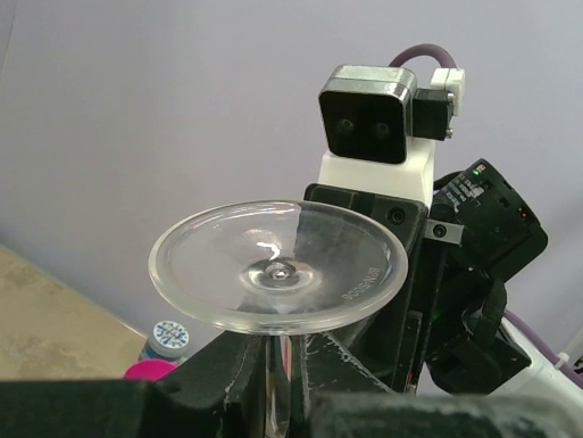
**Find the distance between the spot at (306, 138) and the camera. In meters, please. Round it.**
0.67 m

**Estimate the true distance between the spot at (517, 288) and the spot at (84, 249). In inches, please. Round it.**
29 in

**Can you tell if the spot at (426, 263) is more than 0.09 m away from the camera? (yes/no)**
yes

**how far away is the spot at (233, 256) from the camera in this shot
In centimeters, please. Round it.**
12 cm

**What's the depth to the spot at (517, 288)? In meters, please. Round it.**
0.68 m

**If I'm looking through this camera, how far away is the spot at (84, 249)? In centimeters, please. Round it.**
81 cm

